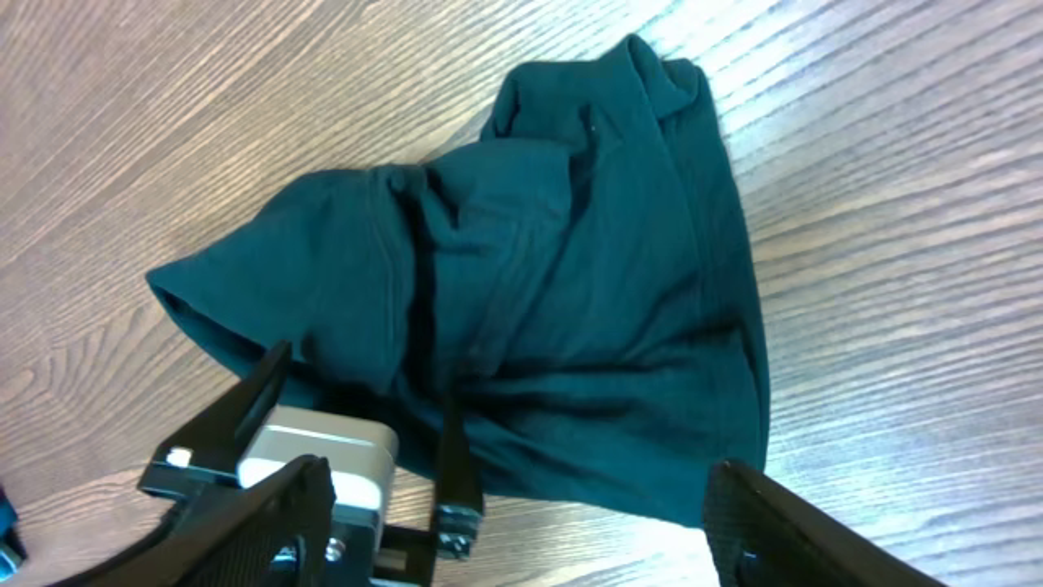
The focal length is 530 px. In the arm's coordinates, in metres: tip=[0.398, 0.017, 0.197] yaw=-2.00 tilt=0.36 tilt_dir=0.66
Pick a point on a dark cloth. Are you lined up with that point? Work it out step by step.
Dark cloth: pixel (515, 274)
Where the gripper would land: (637, 265)
Offset right in the picture ≈ -0.065 m
Offset up in the picture ≈ -0.009 m
Picture right, in the arm's axes = (cos(yaw), sin(yaw)) = (cos(-2.00), sin(-2.00)) = (-0.416, -0.909)
Picture up, in the arm's axes = (-sin(yaw), cos(yaw)) = (0.909, -0.416)
Move = offset right × picture right + offset up × picture up = -0.065 × (-0.416, -0.909) + (-0.009) × (0.909, -0.416) = (0.019, 0.063) m
Goal = tip + move = (0.398, 0.017) + (0.019, 0.063) = (0.417, 0.080) m
Distance to move = √(0.019² + 0.063²) = 0.066 m
Lined up (within 0.02 m)? 0.066 ≥ 0.02, so no
